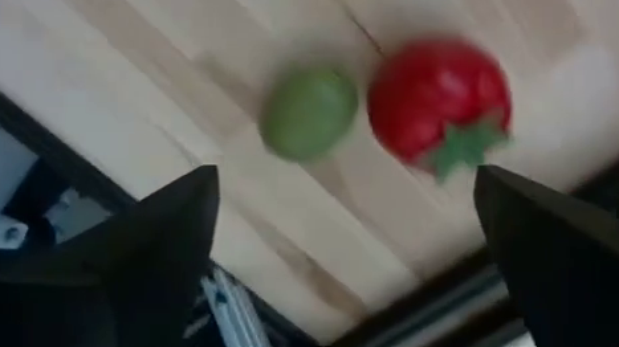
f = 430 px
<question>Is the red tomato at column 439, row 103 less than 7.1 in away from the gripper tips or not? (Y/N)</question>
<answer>Y</answer>
